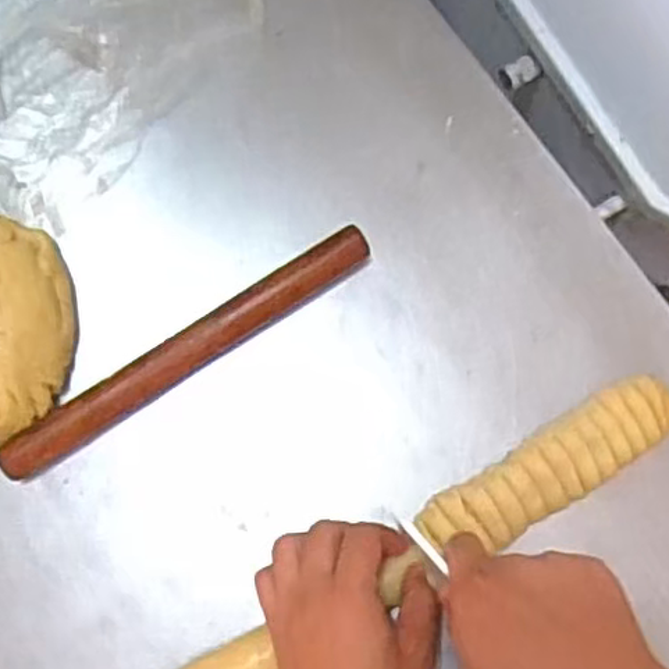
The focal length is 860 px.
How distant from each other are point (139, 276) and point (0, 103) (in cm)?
15.4

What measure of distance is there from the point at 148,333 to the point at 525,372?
26.1 centimetres

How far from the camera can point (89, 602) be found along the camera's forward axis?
0.549 m

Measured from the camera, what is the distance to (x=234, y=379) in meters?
0.562

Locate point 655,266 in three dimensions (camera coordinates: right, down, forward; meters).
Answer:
(0.284, -0.060, 0.778)

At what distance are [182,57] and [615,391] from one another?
368mm

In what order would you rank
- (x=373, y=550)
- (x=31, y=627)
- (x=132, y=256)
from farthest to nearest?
(x=132, y=256) > (x=31, y=627) > (x=373, y=550)

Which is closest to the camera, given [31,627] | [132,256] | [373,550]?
[373,550]

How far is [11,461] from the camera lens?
535 millimetres

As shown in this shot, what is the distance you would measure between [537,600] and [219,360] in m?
0.253

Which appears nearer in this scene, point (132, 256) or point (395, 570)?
point (395, 570)

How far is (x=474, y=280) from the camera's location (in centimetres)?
59.3

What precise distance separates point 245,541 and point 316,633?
10.4 cm

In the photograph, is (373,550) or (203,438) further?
(203,438)

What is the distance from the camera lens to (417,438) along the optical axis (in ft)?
1.890

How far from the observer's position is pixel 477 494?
54.8 cm

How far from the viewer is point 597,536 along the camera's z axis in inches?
21.84

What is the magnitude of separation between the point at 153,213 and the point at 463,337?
0.233 m

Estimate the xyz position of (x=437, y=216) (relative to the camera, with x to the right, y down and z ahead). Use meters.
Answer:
(0.071, -0.081, 0.600)

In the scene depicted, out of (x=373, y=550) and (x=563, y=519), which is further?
(x=563, y=519)

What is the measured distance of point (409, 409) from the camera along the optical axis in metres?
0.577

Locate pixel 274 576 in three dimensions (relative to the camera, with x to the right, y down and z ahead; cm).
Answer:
(-3.6, 14.5, 50.9)

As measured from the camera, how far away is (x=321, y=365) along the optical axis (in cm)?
57.1
